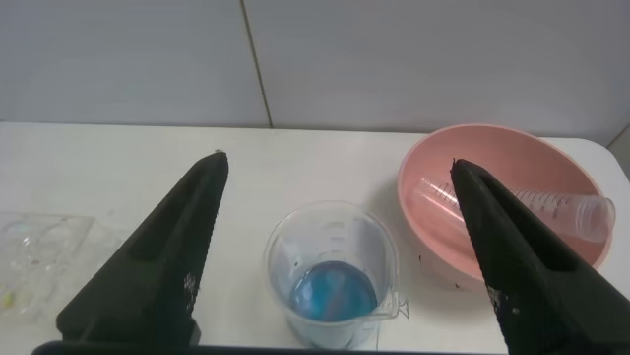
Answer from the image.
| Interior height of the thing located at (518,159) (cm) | 7.0 |
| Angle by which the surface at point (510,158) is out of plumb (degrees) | 29 |
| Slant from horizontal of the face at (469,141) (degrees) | 61 |
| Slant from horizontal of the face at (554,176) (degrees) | 66 |
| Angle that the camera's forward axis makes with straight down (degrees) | 38 |
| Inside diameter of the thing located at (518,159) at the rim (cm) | 13.9 |
